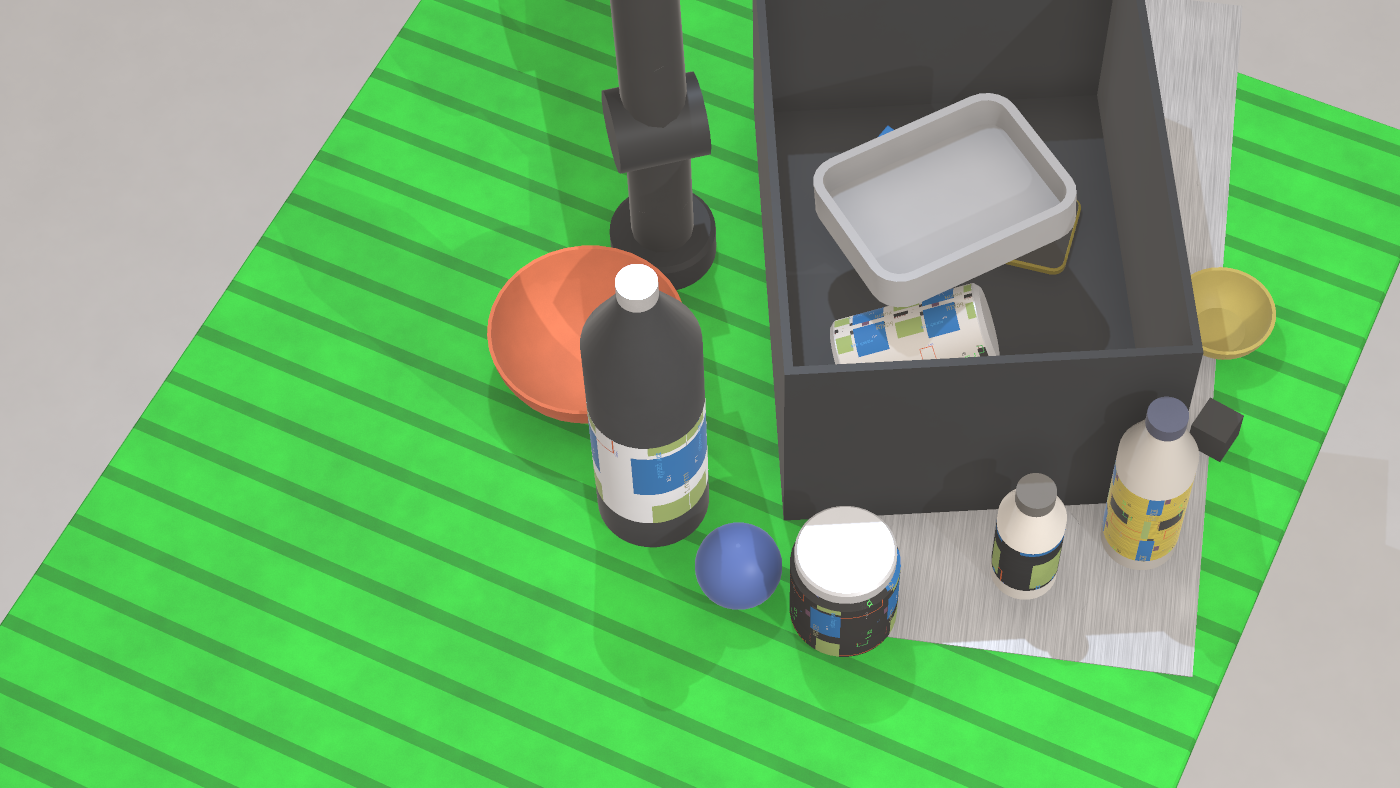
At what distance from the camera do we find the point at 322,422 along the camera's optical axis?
87.78 inches

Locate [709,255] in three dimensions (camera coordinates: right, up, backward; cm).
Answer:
(0.8, 11.3, -227.6)

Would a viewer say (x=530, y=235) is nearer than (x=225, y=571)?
No

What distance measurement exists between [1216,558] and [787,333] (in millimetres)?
405

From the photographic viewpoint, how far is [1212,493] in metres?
2.178

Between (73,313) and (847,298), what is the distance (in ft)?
3.835

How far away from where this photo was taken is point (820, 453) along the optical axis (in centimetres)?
208.4

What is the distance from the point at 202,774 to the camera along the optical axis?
2.076m

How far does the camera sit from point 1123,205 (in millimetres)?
2265

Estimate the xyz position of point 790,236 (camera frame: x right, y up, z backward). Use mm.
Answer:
(75, 131, -2306)

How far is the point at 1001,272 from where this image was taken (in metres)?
2.283

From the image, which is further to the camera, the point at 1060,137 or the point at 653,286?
the point at 1060,137

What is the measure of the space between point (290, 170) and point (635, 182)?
1.094 meters

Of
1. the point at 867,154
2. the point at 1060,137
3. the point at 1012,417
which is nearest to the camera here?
the point at 1012,417

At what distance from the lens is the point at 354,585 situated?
7.067 ft

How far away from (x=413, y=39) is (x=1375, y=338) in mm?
1197

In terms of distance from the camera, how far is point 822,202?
7.139 feet
